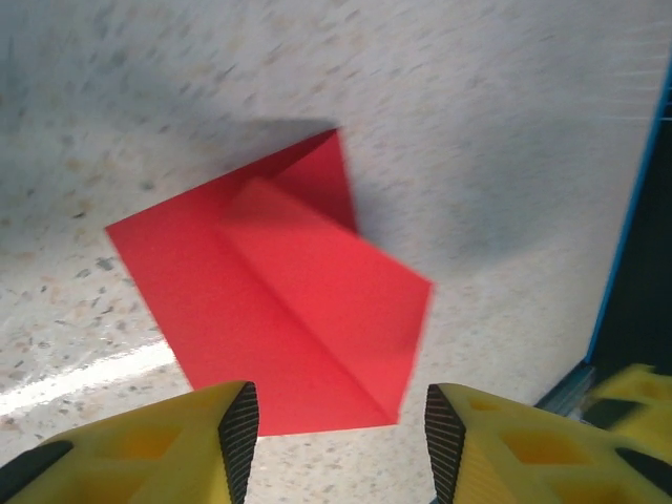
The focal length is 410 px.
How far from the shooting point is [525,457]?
0.070 metres

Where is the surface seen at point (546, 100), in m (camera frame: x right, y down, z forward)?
(0.146, -0.105, 0.281)

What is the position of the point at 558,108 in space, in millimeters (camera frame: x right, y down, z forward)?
(162, -104, 296)

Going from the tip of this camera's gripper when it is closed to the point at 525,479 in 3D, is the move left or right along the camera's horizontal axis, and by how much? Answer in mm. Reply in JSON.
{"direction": "right", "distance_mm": 24}

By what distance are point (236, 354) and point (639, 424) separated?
0.618 ft

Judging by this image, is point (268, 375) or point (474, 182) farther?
point (474, 182)

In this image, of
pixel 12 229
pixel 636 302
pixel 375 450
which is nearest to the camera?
pixel 12 229

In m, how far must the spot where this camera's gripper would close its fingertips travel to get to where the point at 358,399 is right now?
0.137

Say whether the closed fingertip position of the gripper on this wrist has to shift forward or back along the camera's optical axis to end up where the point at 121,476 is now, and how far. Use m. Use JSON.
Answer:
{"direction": "back", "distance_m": 0.036}

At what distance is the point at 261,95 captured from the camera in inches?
5.52

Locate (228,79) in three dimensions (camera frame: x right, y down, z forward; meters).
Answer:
(-0.035, -0.056, 0.131)

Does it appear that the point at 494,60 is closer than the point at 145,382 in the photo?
No

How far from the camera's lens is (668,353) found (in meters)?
0.559

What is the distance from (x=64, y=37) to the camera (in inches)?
3.98

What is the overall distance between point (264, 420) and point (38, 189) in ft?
0.420

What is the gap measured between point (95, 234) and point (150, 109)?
4.0cm

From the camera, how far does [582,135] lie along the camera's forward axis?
342 mm

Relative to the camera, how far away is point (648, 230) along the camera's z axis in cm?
55.5

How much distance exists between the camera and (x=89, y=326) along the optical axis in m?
0.124

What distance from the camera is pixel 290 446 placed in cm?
20.1

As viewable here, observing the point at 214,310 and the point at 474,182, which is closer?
the point at 214,310

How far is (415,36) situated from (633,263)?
56.1cm

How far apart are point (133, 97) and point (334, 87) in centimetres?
7.5

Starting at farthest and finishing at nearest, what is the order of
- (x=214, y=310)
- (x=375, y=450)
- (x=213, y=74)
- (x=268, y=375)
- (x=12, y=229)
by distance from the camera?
1. (x=375, y=450)
2. (x=268, y=375)
3. (x=214, y=310)
4. (x=213, y=74)
5. (x=12, y=229)

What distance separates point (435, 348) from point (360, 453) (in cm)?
8.1

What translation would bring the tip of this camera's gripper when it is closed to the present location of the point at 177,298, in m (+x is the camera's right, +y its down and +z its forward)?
(-0.055, -0.018, 0.047)

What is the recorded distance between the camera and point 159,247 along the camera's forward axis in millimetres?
131
